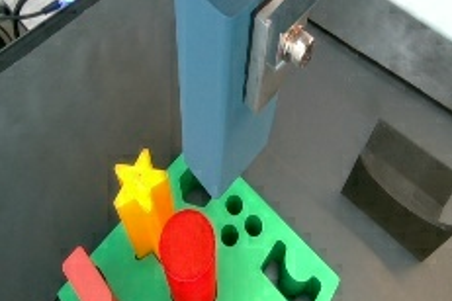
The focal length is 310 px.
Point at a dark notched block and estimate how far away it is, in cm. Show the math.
Position in the image: (404, 188)
Edge pixels: (378, 221), (433, 158)
Size in pixels = sqrt((433 - 378)^2 + (221 - 158)^2) = 84 px
Real size: about 11.3 cm
Depth = focal length * real size / size in pixels = 310 * 11.3 / 84 = 41.7 cm
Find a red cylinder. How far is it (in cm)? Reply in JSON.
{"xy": [188, 241], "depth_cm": 26.9}
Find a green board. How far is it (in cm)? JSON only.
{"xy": [272, 292], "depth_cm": 34.3}
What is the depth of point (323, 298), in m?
0.339
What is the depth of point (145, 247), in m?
0.353
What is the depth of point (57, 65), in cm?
38.5
